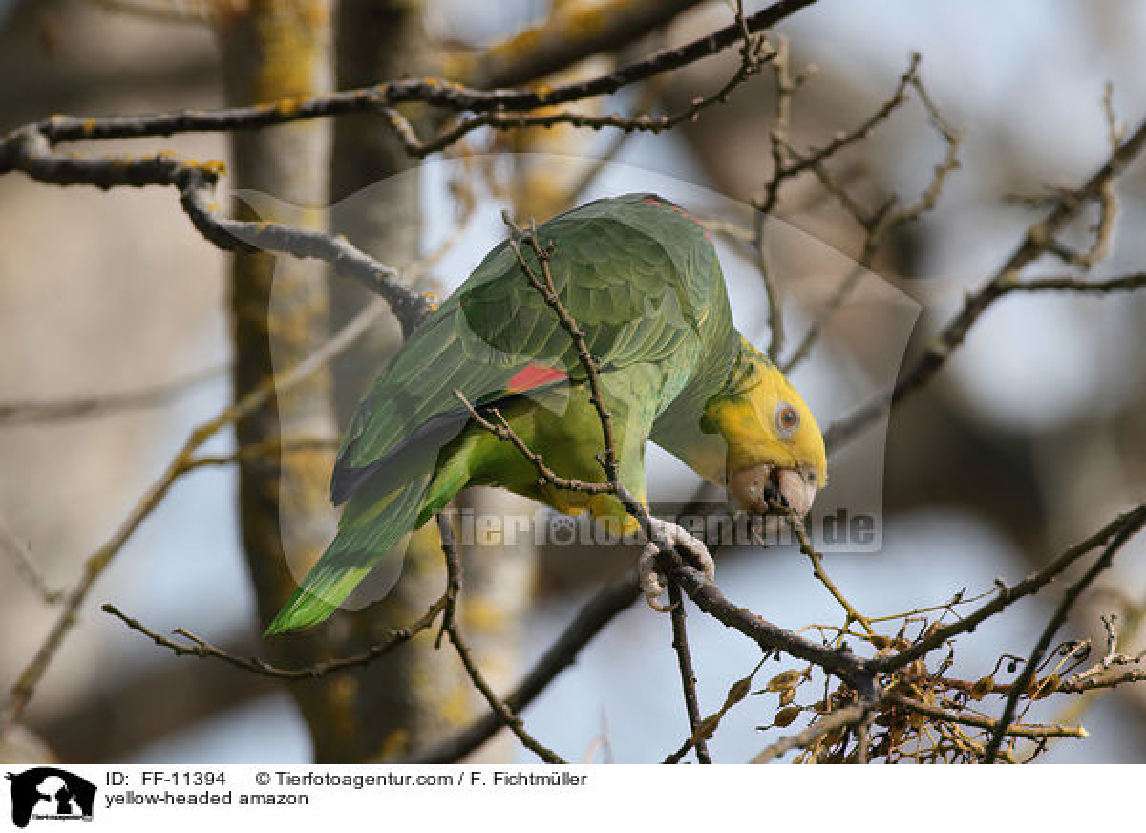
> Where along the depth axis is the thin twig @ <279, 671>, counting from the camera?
Somewhere near 68.2 cm.
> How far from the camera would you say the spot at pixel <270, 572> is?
It's roughly 96.3 cm from the lens.
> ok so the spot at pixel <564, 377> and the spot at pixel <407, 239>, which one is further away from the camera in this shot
It's the spot at pixel <407, 239>.
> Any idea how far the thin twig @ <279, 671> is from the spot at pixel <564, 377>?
approx 18.1 cm
